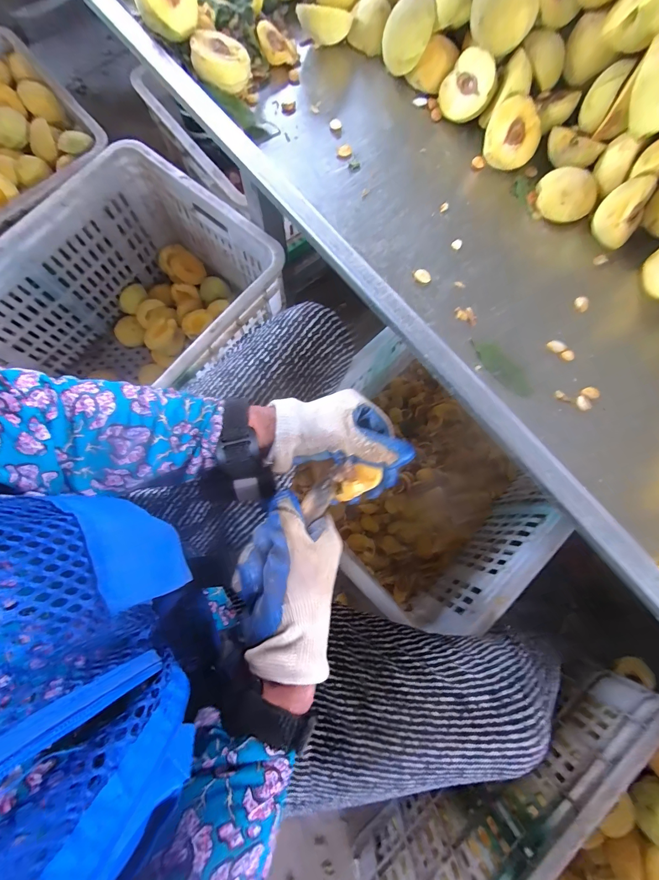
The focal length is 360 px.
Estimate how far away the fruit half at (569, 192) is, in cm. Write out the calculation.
Opposite edges: (535, 195), (598, 195)
Actual size ≈ 7.0 cm
Size in pixels = 598 − 535 = 63 px
Depth = focal length × actual size / size in pixels = 360 × 7.0 / 63 = 40.0 cm
